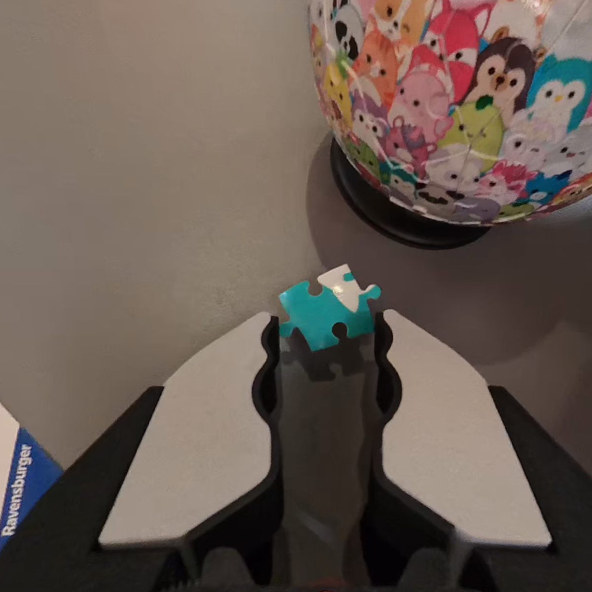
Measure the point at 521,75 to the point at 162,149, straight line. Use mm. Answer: 147 mm
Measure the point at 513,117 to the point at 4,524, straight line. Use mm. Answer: 188 mm
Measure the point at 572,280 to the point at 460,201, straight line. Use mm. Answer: 110 mm
